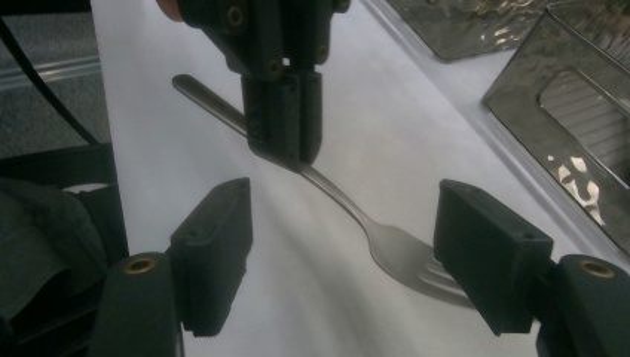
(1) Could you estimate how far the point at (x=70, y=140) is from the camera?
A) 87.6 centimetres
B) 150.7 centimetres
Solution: A) 87.6 centimetres
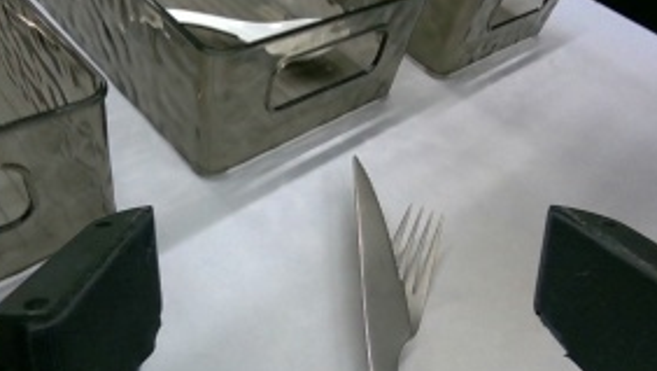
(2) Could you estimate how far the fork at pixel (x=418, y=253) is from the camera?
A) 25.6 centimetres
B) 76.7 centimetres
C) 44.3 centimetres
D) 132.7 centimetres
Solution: A) 25.6 centimetres
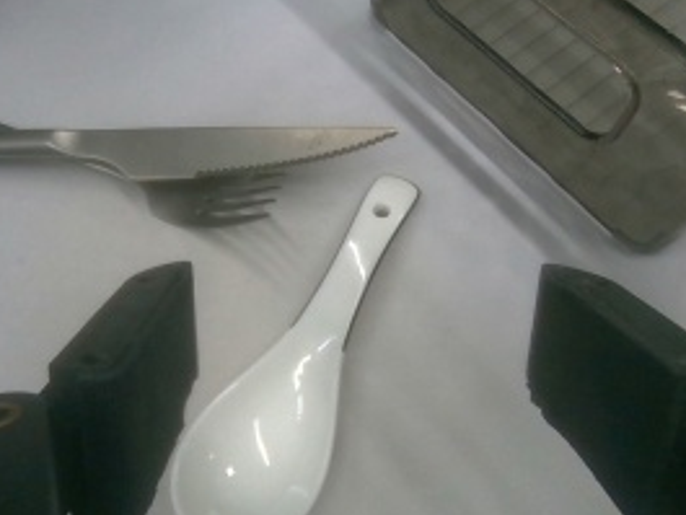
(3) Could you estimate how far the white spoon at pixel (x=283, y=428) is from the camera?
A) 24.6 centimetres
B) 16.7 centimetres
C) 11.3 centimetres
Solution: B) 16.7 centimetres
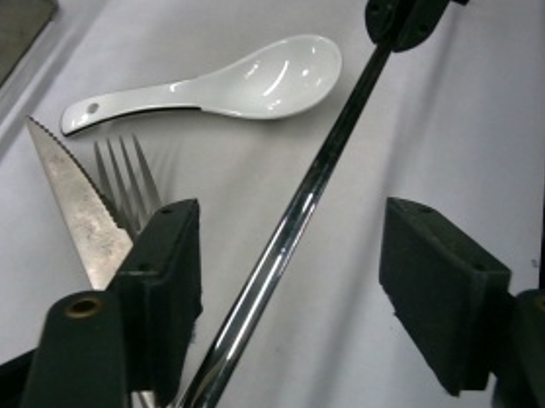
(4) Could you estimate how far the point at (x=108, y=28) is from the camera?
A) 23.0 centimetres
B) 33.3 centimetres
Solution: A) 23.0 centimetres
